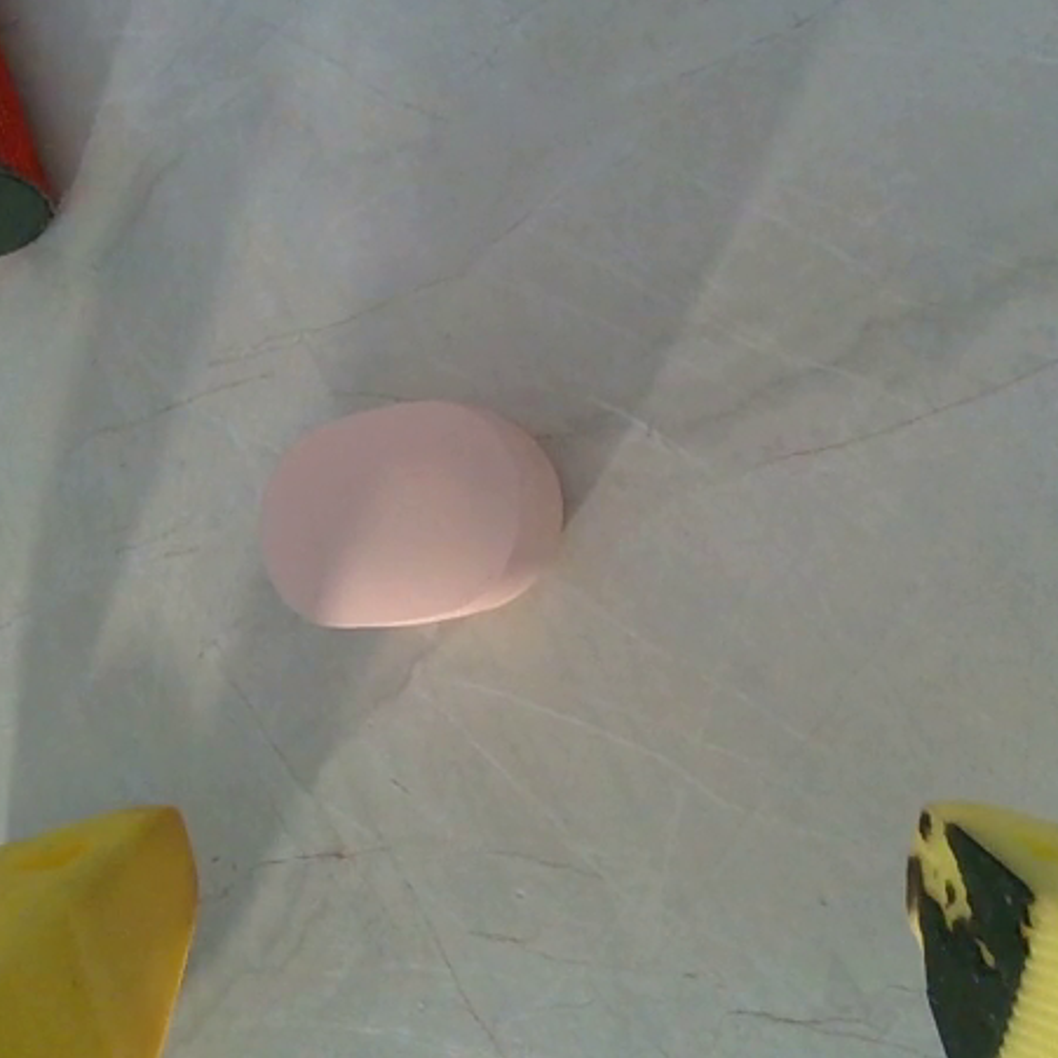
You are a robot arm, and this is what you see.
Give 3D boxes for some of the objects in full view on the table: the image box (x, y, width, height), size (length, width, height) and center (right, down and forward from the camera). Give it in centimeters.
1. pink makeup sponge: [260, 401, 303, 228], [5.7, 3.9, 2.5], [-2.1, -0.2, 18.1] cm

